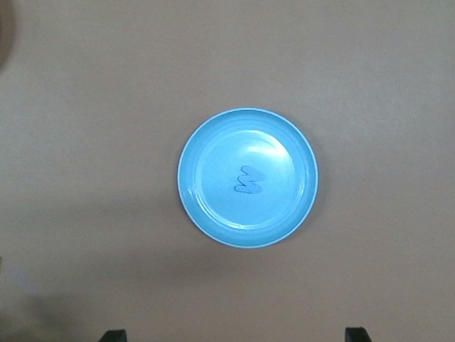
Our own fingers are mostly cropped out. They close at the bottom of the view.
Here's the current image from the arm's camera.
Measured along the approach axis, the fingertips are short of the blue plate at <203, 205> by 41.5 cm.
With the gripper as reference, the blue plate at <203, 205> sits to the left.
